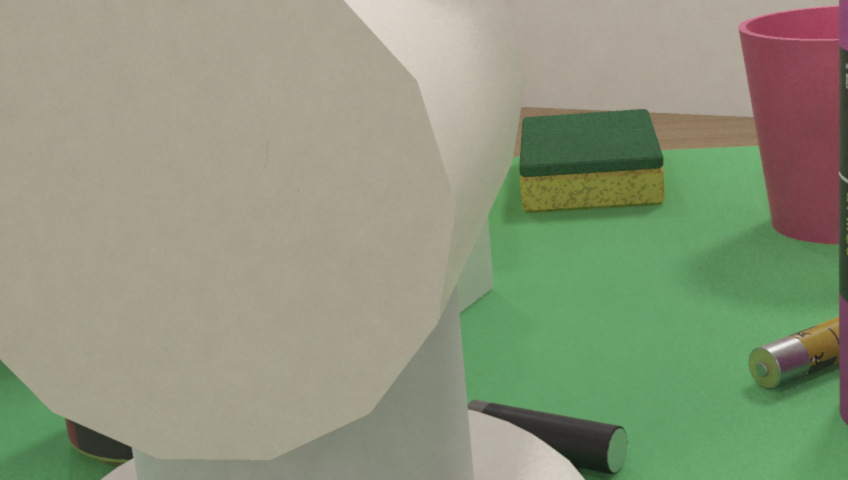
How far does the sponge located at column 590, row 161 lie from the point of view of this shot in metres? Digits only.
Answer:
0.650
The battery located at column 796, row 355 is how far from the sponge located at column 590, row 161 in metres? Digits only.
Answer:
0.222
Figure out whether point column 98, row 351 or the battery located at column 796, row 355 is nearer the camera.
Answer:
point column 98, row 351
